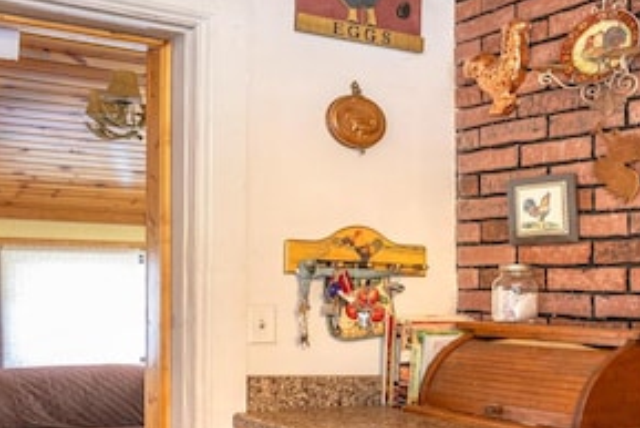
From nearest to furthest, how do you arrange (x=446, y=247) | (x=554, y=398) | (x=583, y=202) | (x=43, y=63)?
(x=554, y=398) < (x=583, y=202) < (x=446, y=247) < (x=43, y=63)

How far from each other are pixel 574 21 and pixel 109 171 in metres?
3.43

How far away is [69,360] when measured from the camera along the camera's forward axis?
6.21 meters

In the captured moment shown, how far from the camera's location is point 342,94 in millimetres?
2552

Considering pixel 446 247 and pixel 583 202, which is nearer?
pixel 583 202

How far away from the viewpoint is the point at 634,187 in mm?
2055

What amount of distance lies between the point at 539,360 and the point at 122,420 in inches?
155

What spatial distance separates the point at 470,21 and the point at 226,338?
1128mm

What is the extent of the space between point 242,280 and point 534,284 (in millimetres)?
736

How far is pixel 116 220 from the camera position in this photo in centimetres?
635

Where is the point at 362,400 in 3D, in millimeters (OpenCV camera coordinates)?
(114, 506, 2490)

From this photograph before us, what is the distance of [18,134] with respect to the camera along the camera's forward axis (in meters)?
4.43

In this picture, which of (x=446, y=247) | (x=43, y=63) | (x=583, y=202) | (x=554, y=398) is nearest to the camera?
(x=554, y=398)

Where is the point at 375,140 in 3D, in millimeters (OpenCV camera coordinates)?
(154, -196, 2561)

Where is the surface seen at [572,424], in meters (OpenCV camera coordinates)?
(0.49, 0.41, 1.75)

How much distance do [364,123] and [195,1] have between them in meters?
0.53

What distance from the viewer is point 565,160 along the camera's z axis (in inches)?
89.3

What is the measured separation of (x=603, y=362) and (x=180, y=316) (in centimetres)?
108

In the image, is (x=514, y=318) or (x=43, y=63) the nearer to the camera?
(x=514, y=318)

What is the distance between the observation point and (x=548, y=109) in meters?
2.34

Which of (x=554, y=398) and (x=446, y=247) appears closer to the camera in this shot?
(x=554, y=398)

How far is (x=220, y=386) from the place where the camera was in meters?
2.30

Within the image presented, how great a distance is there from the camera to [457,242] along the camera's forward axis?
2.65 m
